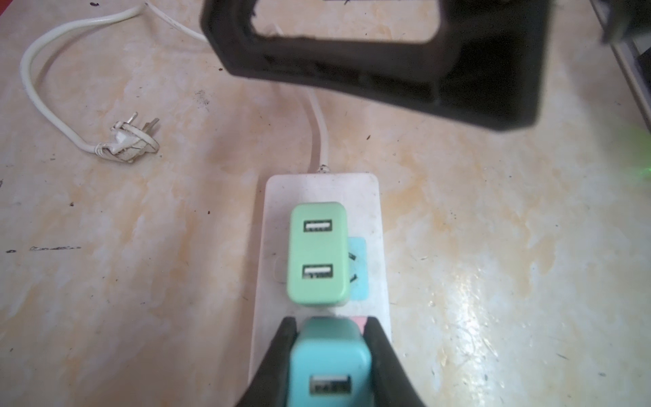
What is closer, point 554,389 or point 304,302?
point 304,302

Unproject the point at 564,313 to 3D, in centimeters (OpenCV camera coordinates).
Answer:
(15.5, 6.9, 15.0)

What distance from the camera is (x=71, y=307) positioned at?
165 millimetres

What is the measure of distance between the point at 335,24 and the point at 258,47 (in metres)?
0.243

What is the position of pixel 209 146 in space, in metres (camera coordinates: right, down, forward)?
(-0.108, -0.046, 0.207)

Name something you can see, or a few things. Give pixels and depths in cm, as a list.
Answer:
- seated mint plug (317, 253): 9.7 cm
- held teal plug (330, 362): 7.0 cm

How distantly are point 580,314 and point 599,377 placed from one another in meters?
0.033

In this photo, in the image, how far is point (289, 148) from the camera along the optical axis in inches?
7.97

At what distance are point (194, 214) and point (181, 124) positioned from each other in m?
0.090

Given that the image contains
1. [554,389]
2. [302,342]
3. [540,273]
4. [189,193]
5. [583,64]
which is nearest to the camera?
[302,342]

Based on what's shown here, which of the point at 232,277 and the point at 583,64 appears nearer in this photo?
the point at 232,277

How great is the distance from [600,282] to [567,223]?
0.131 ft

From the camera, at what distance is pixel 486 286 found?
15.8 centimetres

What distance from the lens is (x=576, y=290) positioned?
0.506ft

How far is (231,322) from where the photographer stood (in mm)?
157

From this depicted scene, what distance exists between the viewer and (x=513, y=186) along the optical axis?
181mm

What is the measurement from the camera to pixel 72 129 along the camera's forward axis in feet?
0.726

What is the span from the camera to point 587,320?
0.486ft
